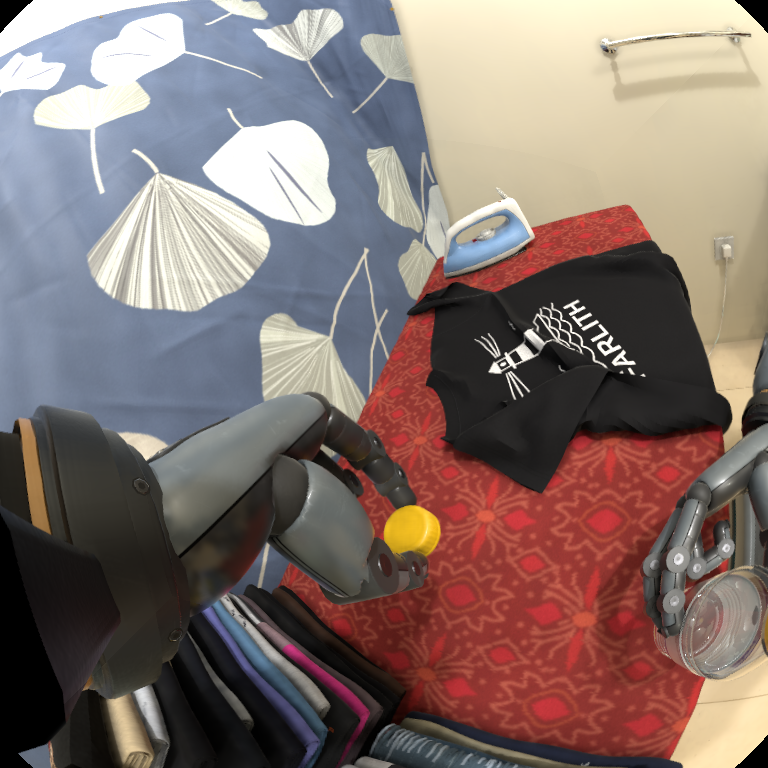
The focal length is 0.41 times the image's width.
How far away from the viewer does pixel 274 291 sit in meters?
0.54

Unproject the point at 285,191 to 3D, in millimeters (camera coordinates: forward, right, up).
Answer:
(556, -209, 408)

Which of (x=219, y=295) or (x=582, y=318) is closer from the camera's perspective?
(x=582, y=318)

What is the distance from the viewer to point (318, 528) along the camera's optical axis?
7.9 cm

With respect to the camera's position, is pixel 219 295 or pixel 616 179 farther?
pixel 616 179

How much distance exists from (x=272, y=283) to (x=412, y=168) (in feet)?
2.15

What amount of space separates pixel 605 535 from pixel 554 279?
0.44 metres

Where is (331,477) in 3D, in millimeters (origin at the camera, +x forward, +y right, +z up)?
(91, -16, -28)

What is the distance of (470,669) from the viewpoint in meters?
0.21

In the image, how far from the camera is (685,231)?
0.57m

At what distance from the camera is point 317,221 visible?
61.6 cm

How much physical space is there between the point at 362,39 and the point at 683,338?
1050 millimetres

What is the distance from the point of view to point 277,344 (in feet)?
1.73

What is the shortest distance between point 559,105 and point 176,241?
0.96m

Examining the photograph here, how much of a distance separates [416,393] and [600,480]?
1.096ft

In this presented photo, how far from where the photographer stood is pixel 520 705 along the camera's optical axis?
155 mm

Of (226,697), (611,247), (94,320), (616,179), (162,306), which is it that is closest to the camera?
(226,697)

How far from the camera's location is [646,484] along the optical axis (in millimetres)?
224

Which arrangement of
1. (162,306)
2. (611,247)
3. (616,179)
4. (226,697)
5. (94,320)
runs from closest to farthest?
(226,697) < (94,320) < (162,306) < (611,247) < (616,179)

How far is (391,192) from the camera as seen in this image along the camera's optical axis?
0.82m

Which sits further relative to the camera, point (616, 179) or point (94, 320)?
point (616, 179)

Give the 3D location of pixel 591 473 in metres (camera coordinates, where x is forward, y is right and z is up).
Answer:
(0.273, 0.220, -0.095)

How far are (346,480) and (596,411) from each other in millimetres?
282
